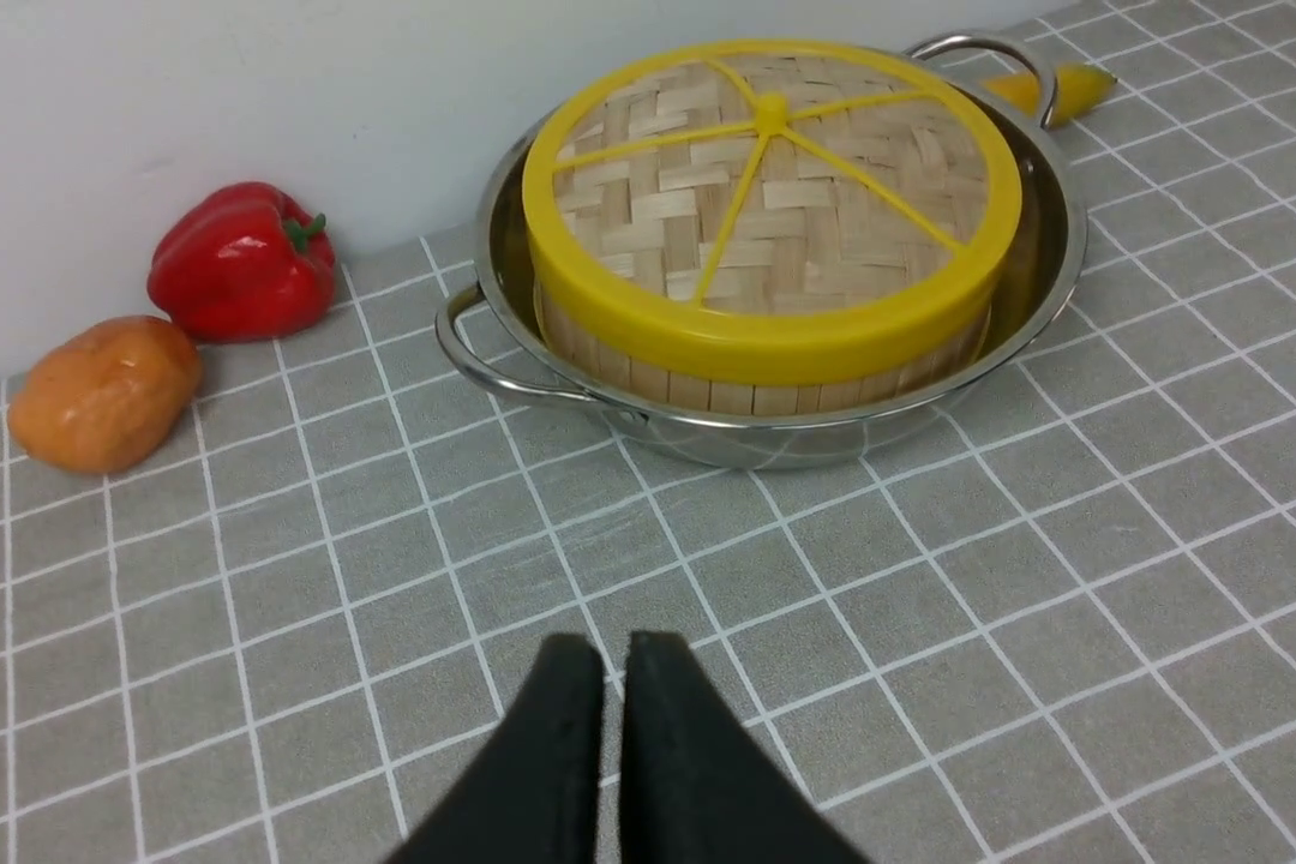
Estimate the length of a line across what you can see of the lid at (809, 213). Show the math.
True span ≈ 21.1 cm
Edges: (526, 213), (1019, 213)
Apparent span = 1019 - 526 = 493 px
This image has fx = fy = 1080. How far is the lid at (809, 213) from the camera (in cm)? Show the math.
Depth = focal length · true span / apparent span = 1080 · 21.1 / 493 = 46.2 cm
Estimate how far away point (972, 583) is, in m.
0.44
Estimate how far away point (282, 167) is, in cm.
58.0
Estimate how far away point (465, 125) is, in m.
0.61
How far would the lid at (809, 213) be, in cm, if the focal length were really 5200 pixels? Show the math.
Depth = focal length · true span / apparent span = 5200 · 21.1 / 493 = 222.6 cm
